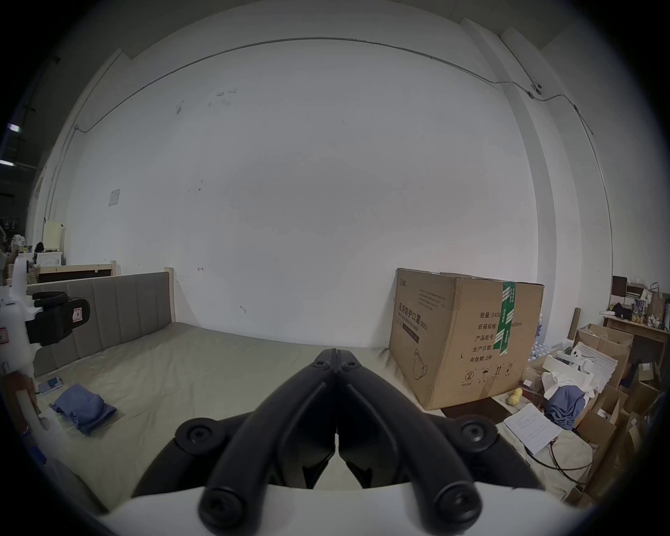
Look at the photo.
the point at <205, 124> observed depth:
108.5cm
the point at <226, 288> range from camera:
114.6cm
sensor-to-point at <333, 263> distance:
115.6cm
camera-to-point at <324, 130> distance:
111.4cm
